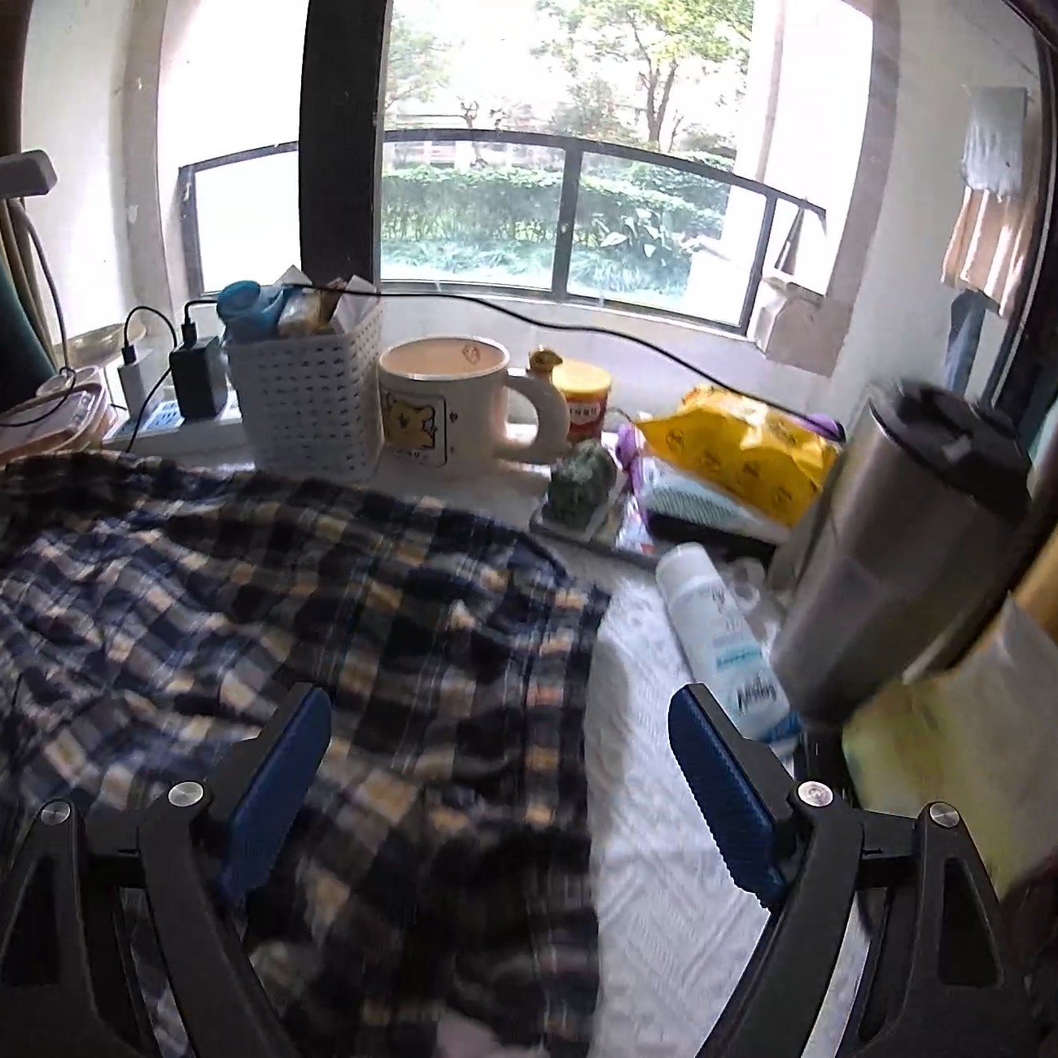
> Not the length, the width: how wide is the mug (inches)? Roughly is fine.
about 5 in
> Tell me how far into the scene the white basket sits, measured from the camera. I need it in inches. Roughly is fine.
about 12 in
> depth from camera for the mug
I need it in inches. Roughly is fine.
about 12 in
